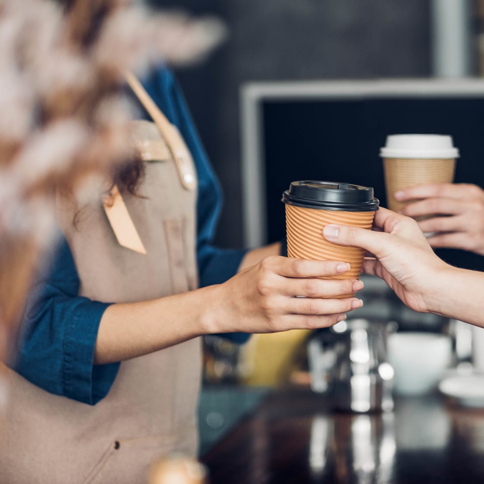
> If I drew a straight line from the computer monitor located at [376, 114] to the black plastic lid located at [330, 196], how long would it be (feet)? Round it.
roughly 3 ft
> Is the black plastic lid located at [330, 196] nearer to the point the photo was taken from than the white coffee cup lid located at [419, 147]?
Yes.
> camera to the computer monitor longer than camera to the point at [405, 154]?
Yes.
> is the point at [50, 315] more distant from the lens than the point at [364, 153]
No.
